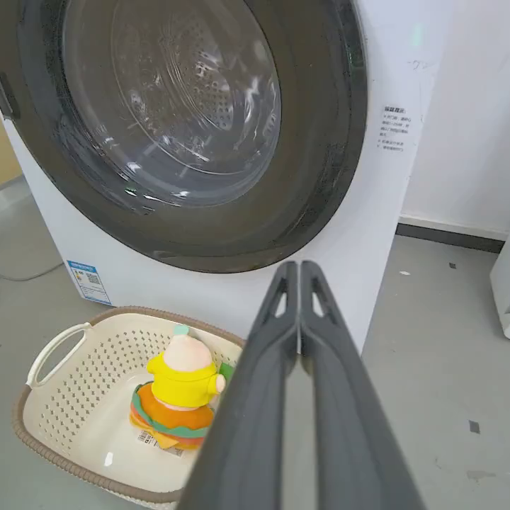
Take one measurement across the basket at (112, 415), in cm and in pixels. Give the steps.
Physical span ≈ 25.1 cm
Opposite edges: (85, 480), (156, 310)
Apparent span = sqrt((156 - 85)^2 + (480 - 310)^2) = 184 px
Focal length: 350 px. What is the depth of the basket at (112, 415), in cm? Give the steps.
Distance = focal length * physical span / apparent span = 350 * 25.1 / 184 = 47.7 cm
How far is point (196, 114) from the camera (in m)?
0.473
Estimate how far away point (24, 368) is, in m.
0.651
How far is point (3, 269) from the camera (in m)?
0.874
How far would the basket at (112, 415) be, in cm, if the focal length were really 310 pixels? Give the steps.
Distance = focal length * physical span / apparent span = 310 * 25.1 / 184 = 42.3 cm
